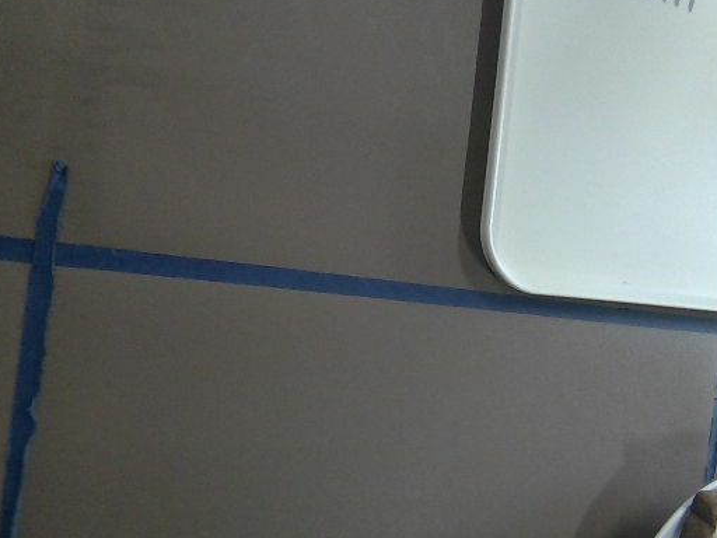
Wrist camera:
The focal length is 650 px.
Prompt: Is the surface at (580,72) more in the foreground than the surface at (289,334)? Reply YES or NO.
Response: NO.

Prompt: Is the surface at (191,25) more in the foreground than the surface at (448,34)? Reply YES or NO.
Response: YES.

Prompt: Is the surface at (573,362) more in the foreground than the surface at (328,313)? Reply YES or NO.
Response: NO.

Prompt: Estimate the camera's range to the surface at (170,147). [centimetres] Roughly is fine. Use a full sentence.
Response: From the lens, the surface at (170,147) is about 29 cm away.

